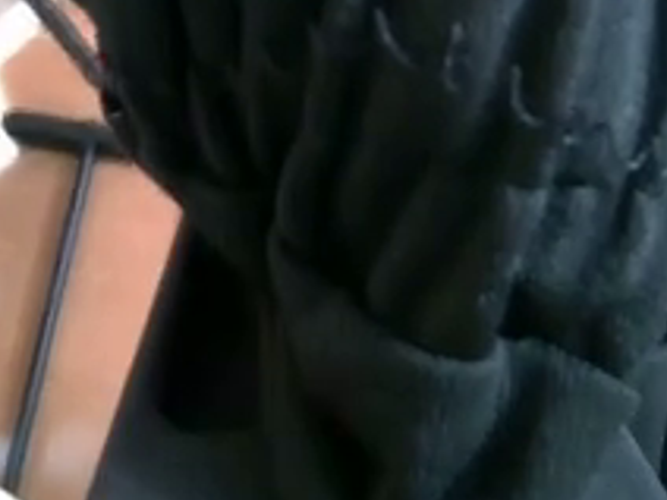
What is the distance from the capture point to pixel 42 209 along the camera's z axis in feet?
4.088

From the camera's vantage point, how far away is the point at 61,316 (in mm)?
1216

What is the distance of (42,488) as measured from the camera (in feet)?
3.864

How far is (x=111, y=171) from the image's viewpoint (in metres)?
1.242

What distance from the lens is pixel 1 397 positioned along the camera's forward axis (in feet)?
3.950
